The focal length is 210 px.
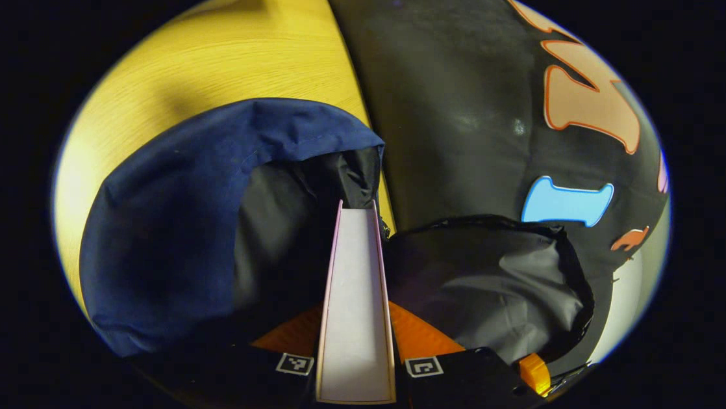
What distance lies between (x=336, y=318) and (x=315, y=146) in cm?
13.0

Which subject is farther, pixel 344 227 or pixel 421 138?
pixel 421 138

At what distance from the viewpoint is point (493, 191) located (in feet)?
1.25

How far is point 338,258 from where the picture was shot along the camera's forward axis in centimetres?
13.5

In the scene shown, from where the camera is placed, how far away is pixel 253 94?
0.473 feet

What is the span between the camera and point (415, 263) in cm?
19.3

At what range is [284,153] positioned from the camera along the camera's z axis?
0.448 ft

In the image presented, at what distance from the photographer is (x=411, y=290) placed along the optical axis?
6.70 inches

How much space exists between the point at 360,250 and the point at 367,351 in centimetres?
7.8

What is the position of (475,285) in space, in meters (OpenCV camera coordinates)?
(0.100, 0.079, 0.151)

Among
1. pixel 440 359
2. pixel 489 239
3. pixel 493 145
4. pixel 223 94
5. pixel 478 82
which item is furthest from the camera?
pixel 493 145

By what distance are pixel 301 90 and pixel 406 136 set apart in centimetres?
22.1

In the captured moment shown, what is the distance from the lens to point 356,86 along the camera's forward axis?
0.31 meters

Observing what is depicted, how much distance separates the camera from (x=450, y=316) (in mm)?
139

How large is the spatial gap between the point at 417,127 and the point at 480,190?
203 millimetres

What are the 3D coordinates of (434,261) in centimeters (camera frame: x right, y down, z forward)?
(6.9, 6.2, 18.5)

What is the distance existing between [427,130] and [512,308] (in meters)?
0.33

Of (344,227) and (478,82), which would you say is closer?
(344,227)

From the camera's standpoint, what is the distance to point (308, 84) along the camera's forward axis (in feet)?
0.69

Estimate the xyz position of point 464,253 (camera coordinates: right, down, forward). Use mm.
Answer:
(98, 53, 178)

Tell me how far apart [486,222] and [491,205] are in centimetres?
27.2

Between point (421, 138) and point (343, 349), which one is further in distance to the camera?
point (421, 138)

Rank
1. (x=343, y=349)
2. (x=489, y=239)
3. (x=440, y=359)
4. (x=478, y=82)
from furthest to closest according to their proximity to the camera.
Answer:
(x=478, y=82)
(x=489, y=239)
(x=343, y=349)
(x=440, y=359)
